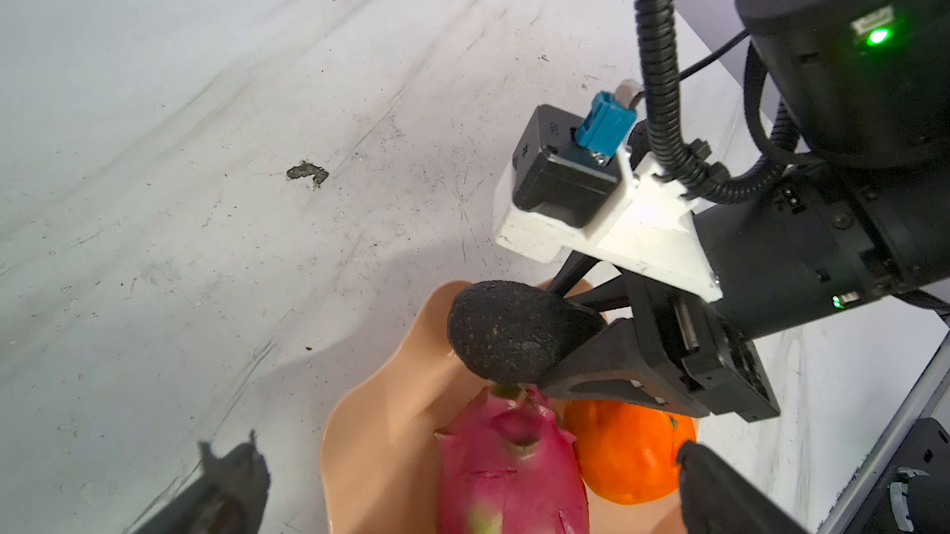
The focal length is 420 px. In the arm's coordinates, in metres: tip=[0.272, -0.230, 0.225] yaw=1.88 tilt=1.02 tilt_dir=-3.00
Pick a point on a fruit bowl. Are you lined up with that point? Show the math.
Fruit bowl: at (381, 460)
Spot straight below the gripper: (394, 487)
Error right in the picture ≈ -0.008 m
Error up in the picture ≈ 0.013 m
Picture right, in the arm's axes = (cos(yaw), sin(yaw)) = (cos(1.88), sin(1.88)) = (-0.304, 0.953)
Picture up, in the arm's axes = (-sin(yaw), cos(yaw)) = (-0.953, -0.304)
Move = error right × picture right + error up × picture up = -0.008 × (-0.304, 0.953) + 0.013 × (-0.953, -0.304) = (-0.010, -0.012) m
Target = tip + move = (0.272, -0.230) + (-0.010, -0.012) = (0.262, -0.242) m
Distance to move = √((-0.010)² + (-0.012)²) = 0.016 m
Lined up (within 0.02 m)? 0.016 < 0.02, so yes
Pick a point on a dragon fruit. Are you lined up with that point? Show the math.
Dragon fruit: at (512, 501)
Spot straight below the gripper: (394, 487)
Error right in the picture ≈ 0.051 m
Error up in the picture ≈ -0.007 m
Picture right, in the arm's axes = (cos(yaw), sin(yaw)) = (cos(1.88), sin(1.88)) = (-0.304, 0.953)
Picture up, in the arm's axes = (-sin(yaw), cos(yaw)) = (-0.953, -0.304)
Move = error right × picture right + error up × picture up = 0.051 × (-0.304, 0.953) + (-0.007) × (-0.953, -0.304) = (-0.009, 0.051) m
Target = tip + move = (0.272, -0.230) + (-0.009, 0.051) = (0.263, -0.179) m
Distance to move = √((-0.009)² + 0.051²) = 0.052 m
Lined up (within 0.02 m)? 0.052 ≥ 0.02, so no
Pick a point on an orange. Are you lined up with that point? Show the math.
Orange: at (631, 440)
Spot straight below the gripper: (394, 487)
Error right in the picture ≈ 0.121 m
Error up in the picture ≈ 0.019 m
Picture right, in the arm's axes = (cos(yaw), sin(yaw)) = (cos(1.88), sin(1.88)) = (-0.304, 0.953)
Picture up, in the arm's axes = (-sin(yaw), cos(yaw)) = (-0.953, -0.304)
Move = error right × picture right + error up × picture up = 0.121 × (-0.304, 0.953) + 0.019 × (-0.953, -0.304) = (-0.055, 0.110) m
Target = tip + move = (0.272, -0.230) + (-0.055, 0.110) = (0.217, -0.120) m
Distance to move = √((-0.055)² + 0.110²) = 0.123 m
Lined up (within 0.02 m)? 0.123 ≥ 0.02, so no
